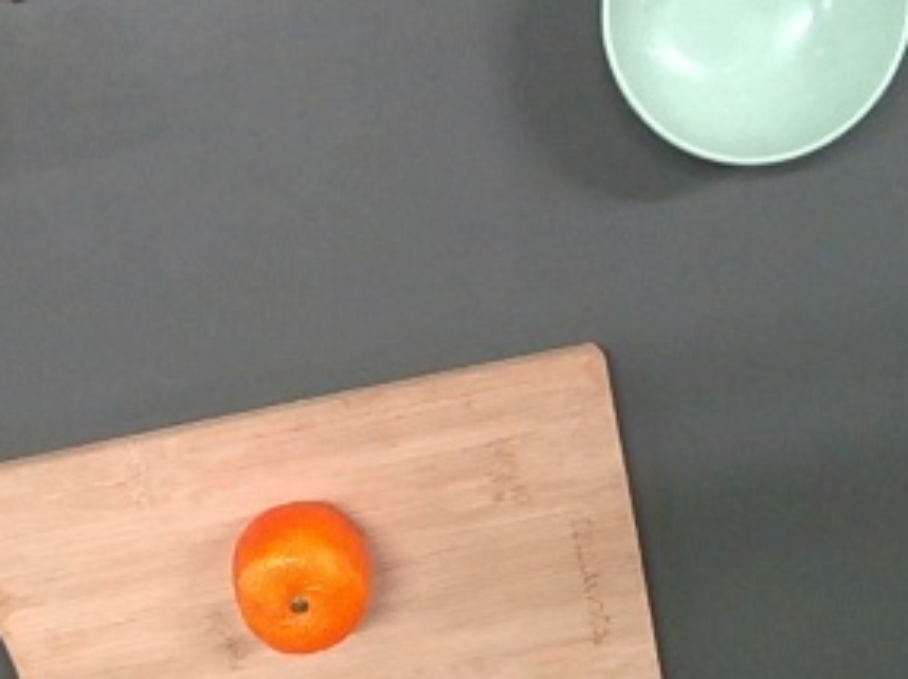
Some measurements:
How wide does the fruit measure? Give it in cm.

6.3cm

